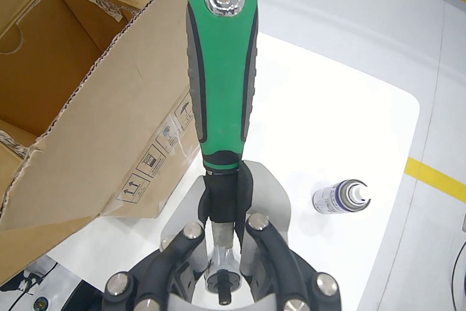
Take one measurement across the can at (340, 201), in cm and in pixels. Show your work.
Actual span ≈ 4.2 cm
Opposite edges: (336, 183), (344, 213)
Span in the image = √((344 − 336)² + (213 − 183)²) = 31 px
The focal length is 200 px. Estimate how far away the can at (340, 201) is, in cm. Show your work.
Depth = focal length × actual span ÷ span in the image = 200 × 4.2 ÷ 31 = 27.1 cm
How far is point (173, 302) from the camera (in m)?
0.06
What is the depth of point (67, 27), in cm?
33.3
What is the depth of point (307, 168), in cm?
36.8
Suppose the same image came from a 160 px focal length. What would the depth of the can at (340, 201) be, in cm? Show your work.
Depth = focal length × actual span ÷ span in the image = 160 × 4.2 ÷ 31 = 21.7 cm
